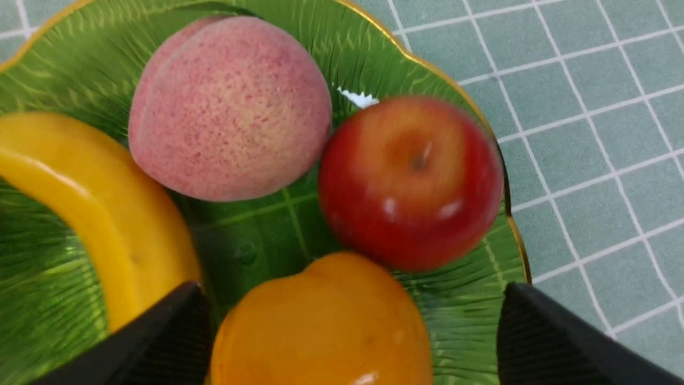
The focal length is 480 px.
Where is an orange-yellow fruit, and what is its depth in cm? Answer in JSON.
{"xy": [324, 328], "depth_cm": 15.5}
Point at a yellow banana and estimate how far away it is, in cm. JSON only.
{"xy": [67, 164], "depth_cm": 18.2}
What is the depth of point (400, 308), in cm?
17.1
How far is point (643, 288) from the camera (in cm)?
27.5
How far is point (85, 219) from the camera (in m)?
0.18
